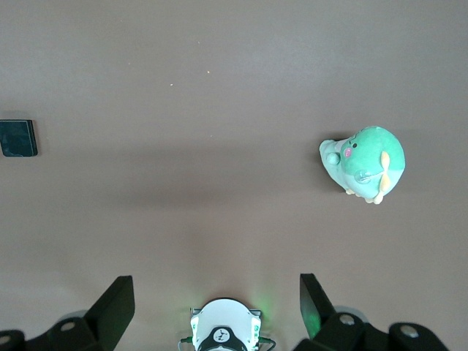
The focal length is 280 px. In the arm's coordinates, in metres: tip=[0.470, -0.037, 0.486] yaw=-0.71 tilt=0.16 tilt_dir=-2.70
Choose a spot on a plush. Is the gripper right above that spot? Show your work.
Plush: at (364, 162)
Where the gripper would land: (242, 147)
Error right in the image ≈ 0.206 m
Error up in the image ≈ 0.001 m
Image right, in the arm's axes = (cos(yaw), sin(yaw)) = (cos(-0.71), sin(-0.71)) = (0.758, -0.652)
Image up, in the arm's axes = (-sin(yaw), cos(yaw)) = (0.652, 0.758)
Move = error right × image right + error up × image up = 0.206 × (0.758, -0.652) + 0.001 × (0.652, 0.758) = (0.157, -0.134) m
New position = tip + move = (0.470, -0.037) + (0.157, -0.134) = (0.627, -0.171) m
Distance to move = √(0.157² + (-0.134)²) = 0.206 m
Lined up (within 0.02 m)? 0.206 ≥ 0.02, so no
